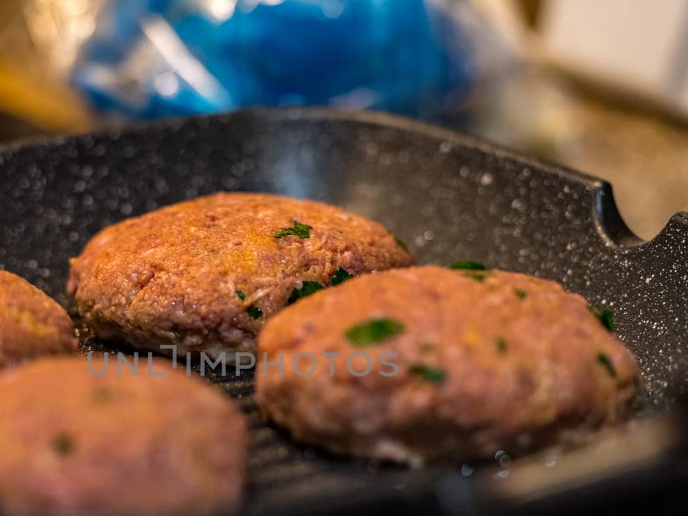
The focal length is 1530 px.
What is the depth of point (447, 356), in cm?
40.2
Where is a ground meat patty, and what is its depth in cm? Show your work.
Location: (443, 366)
Edges: (259, 369), (634, 363)
Span in the image = √((634 - 259)² + (369 - 363)²) = 375 px
Physical span ≈ 10.0 cm
Distance = focal length × physical span / span in the image = 1530 × 10.0 / 375 = 40.8 cm
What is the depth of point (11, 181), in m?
0.534
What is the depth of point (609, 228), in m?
0.483
